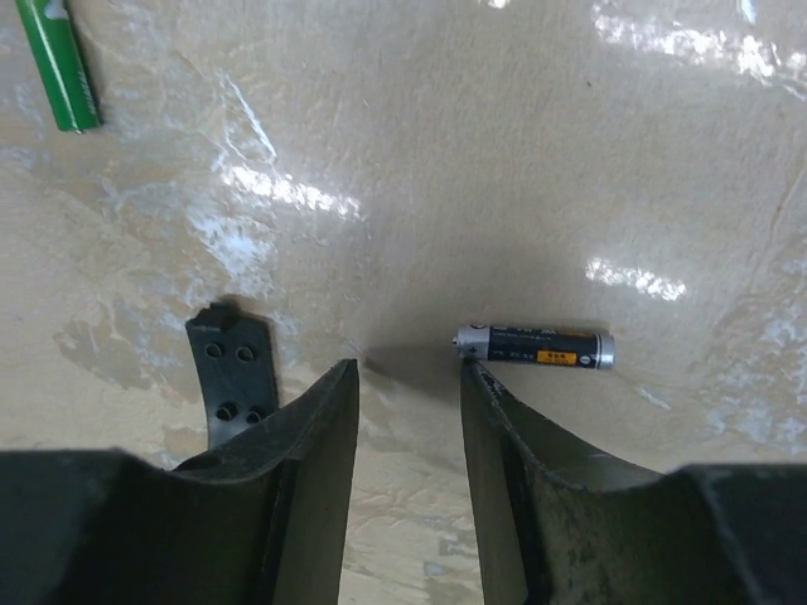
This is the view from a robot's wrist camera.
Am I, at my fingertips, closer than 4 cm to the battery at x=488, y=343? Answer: yes
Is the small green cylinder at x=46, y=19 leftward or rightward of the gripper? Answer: Left!
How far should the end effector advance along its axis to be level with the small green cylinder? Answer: 5.0 cm forward.
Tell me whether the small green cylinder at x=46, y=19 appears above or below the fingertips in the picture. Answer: Above.
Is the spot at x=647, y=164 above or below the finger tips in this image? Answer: Above.
